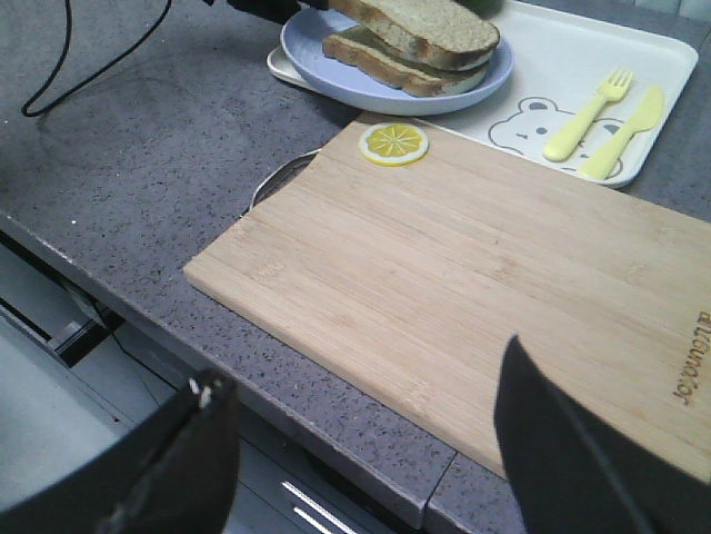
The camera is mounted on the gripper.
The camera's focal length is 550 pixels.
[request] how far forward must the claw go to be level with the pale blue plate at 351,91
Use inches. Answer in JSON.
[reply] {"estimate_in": 15.3}
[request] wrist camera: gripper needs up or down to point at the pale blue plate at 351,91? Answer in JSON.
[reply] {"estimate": "up"}
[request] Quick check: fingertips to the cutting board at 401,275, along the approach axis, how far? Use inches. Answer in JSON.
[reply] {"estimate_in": 9.5}
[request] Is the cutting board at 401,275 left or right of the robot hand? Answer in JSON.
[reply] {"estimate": "right"}
